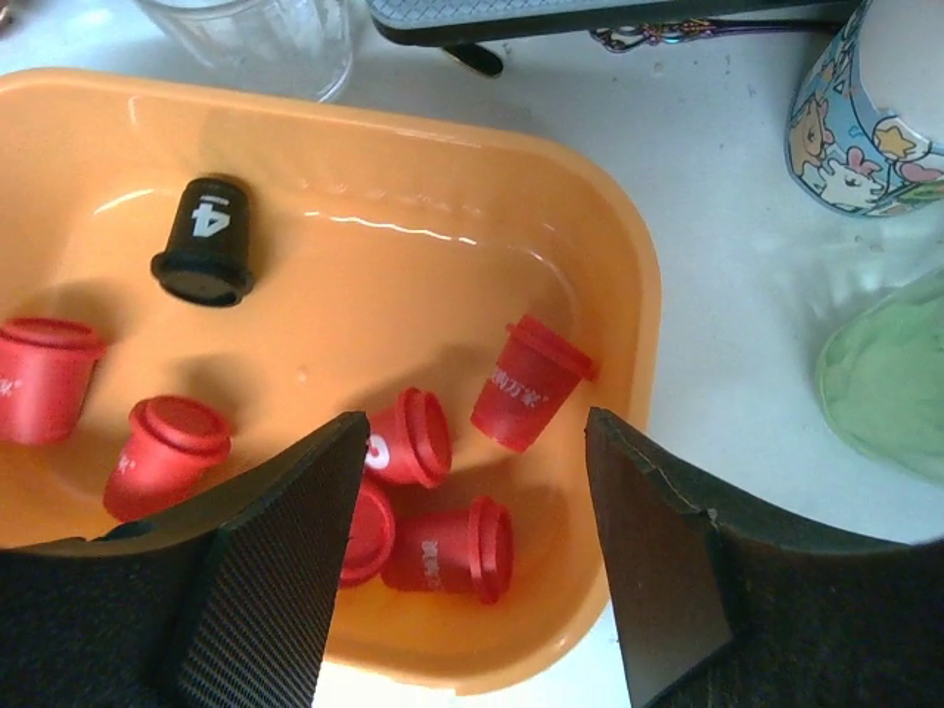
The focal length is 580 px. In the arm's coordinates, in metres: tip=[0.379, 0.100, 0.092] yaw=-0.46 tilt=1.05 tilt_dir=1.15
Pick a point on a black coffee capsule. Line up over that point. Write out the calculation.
Black coffee capsule: at (201, 266)
Spot straight below the gripper: (476, 438)
Gap right in the image ≈ -0.096 m
Gap up in the image ≈ 0.059 m
Image right, in the arm's axes = (cos(yaw), sin(yaw)) = (cos(-0.46), sin(-0.46)) = (0.896, -0.444)
Image up, in the arm's axes = (-sin(yaw), cos(yaw)) = (0.444, 0.896)
Move = gap right × image right + gap up × image up = -0.096 × (0.896, -0.444) + 0.059 × (0.444, 0.896) = (-0.060, 0.095) m
New position = tip + move = (0.379, 0.100) + (-0.060, 0.095) = (0.319, 0.195) m
Distance to move = √((-0.060)² + 0.095²) = 0.112 m
Lined up before moving (within 0.02 m)? 0.112 ≥ 0.02, so no
